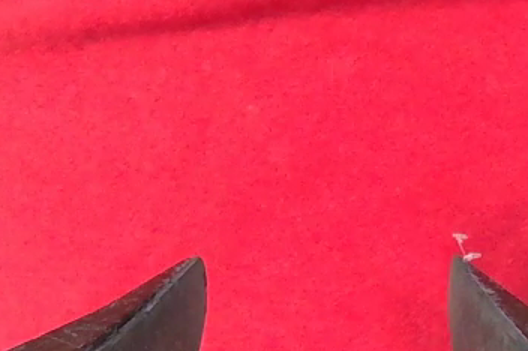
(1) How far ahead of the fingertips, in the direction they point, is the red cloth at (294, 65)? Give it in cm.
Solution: roughly 9.1 centimeters
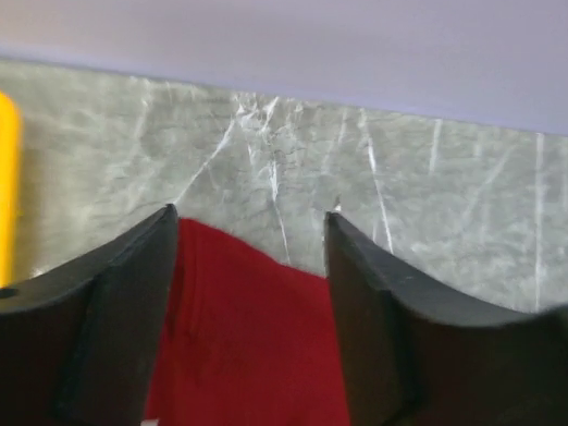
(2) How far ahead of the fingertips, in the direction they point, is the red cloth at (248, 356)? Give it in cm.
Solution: roughly 0.7 centimeters
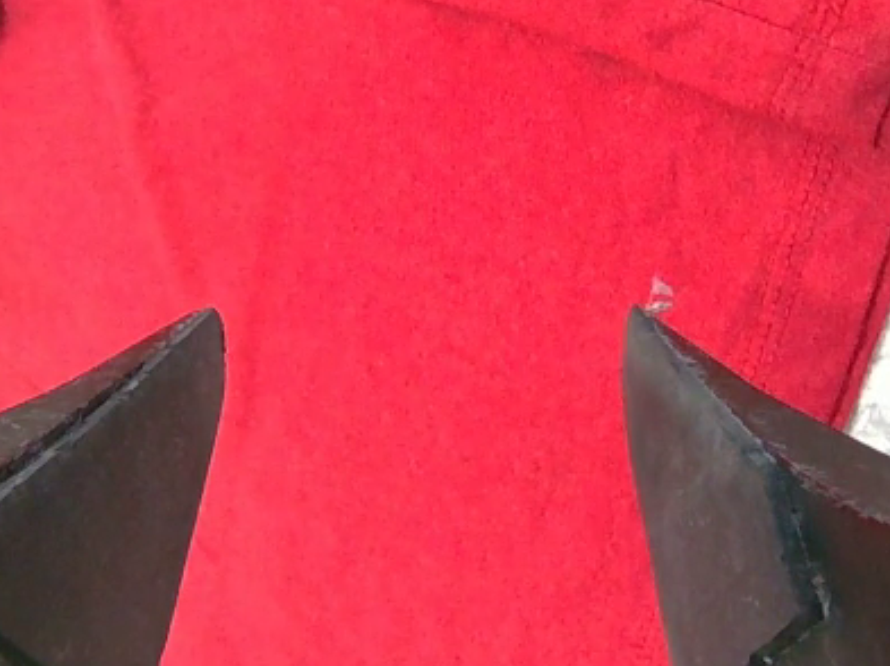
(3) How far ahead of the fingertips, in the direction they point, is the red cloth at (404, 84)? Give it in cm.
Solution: roughly 13.2 centimeters
